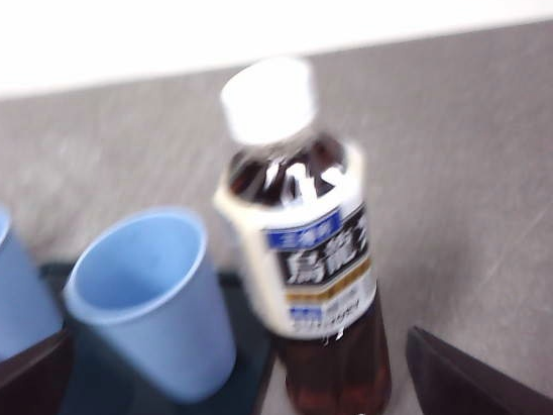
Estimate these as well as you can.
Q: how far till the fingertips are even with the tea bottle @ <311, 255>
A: 5.5 centimetres
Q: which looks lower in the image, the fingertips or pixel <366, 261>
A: the fingertips
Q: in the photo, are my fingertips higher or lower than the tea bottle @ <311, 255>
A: lower
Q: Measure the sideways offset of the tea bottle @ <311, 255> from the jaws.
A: right by 2.7 centimetres
